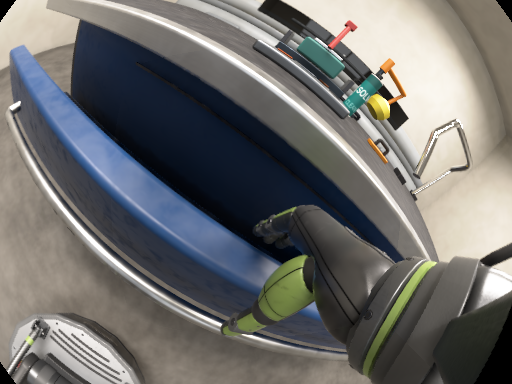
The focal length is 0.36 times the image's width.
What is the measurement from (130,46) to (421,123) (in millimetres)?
3314

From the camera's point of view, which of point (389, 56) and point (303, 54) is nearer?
point (303, 54)

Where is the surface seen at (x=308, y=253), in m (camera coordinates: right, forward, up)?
(0.029, 0.097, -0.034)

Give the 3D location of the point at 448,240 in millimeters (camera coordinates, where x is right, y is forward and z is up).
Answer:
(3245, 1822, -818)

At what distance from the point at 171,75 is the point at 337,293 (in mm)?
479

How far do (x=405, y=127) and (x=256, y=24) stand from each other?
8.391ft

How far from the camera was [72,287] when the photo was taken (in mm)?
425

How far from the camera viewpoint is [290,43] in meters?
1.771

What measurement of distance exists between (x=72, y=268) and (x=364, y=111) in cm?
308.7

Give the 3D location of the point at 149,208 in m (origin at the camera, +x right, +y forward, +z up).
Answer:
(-0.113, 0.173, -0.017)

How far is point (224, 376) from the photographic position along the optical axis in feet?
1.830

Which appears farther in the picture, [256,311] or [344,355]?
[344,355]

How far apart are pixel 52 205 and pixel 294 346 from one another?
0.486 metres

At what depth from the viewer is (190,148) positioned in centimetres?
46.0

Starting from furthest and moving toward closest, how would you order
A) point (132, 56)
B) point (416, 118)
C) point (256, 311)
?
point (416, 118) > point (132, 56) > point (256, 311)

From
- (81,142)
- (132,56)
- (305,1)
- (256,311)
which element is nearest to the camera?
(256,311)

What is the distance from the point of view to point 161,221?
174 mm

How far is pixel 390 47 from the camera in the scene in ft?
4.722

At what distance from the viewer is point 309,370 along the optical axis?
2.481 feet

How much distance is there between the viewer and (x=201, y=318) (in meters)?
0.219

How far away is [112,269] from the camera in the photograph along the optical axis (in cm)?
18.9

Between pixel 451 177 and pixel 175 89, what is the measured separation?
13.843 ft

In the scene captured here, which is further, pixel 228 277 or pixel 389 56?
pixel 389 56
